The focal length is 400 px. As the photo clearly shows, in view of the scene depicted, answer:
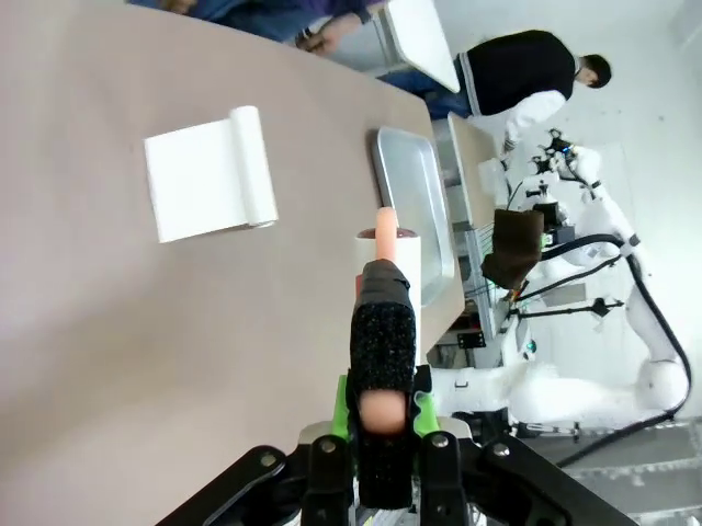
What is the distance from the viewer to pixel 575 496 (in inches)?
2.81

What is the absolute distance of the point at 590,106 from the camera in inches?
119.14

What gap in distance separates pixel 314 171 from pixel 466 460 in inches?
19.21

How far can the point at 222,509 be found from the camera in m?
0.078

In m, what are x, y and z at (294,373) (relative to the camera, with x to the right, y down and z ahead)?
(-0.059, 0.125, 0.476)

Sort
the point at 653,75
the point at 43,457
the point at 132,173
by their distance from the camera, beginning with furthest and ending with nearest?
the point at 653,75
the point at 132,173
the point at 43,457

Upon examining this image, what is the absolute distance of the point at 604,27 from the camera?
2669mm

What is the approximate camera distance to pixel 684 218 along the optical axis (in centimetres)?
275.2

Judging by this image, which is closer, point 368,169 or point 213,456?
point 213,456

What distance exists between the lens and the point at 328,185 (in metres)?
0.567

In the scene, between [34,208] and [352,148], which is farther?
[352,148]

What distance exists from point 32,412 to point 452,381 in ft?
3.121

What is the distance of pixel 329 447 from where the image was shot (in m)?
0.100

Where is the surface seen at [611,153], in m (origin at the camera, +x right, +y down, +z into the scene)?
(2.541, -1.113, 3.050)

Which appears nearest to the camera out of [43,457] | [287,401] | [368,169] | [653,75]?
[43,457]

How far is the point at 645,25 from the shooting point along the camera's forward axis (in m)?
2.452

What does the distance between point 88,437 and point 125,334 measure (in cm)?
9.7

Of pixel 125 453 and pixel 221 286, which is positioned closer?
pixel 125 453

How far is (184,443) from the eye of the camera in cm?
34.1

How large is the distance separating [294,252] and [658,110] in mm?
4060

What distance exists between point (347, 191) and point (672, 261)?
3.873 m

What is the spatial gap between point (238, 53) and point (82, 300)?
341 millimetres

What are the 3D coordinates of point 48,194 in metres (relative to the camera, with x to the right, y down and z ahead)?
(-0.231, -0.060, 0.248)
